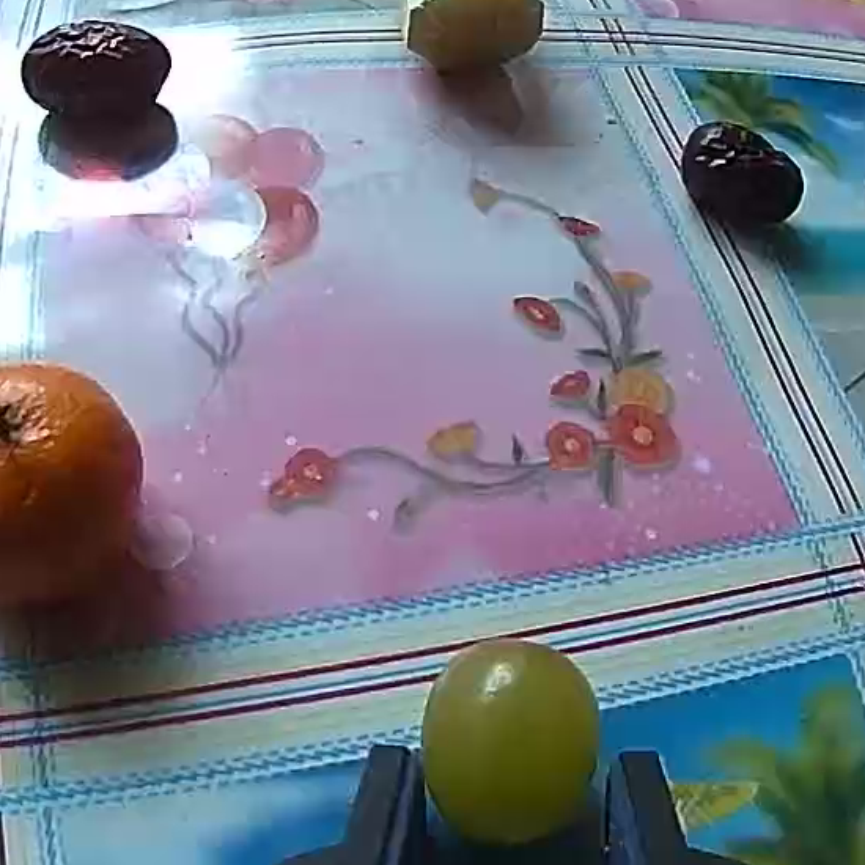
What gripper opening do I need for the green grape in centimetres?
2.2 cm
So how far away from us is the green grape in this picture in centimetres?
11.3 cm
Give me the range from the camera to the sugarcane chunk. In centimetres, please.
18.1 cm
